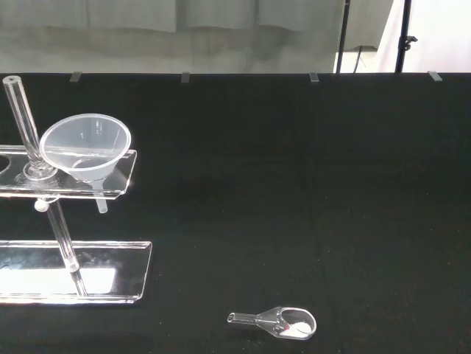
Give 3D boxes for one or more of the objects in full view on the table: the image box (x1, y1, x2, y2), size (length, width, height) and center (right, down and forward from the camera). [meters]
- clear plastic scoop: [227, 307, 316, 340]; [0.103, 0.031, 0.016]; [0.044, 0.176, 0.540] m

